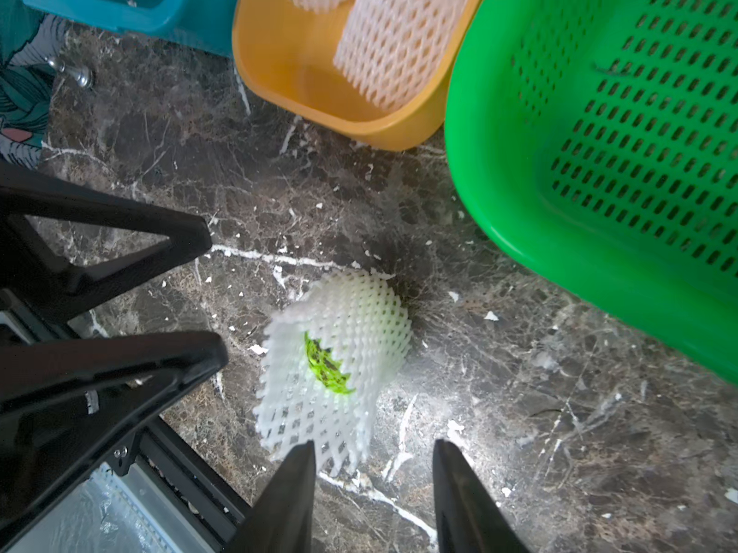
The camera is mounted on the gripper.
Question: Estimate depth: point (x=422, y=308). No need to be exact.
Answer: The camera is 23 cm from point (x=422, y=308).

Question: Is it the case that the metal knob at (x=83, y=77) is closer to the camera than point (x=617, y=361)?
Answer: No.

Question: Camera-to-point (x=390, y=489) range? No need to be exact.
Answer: It's about 24 cm away.

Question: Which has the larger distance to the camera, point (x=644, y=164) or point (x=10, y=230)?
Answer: Point (x=644, y=164) is further away.

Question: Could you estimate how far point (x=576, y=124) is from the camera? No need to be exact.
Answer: Close to 19 cm.

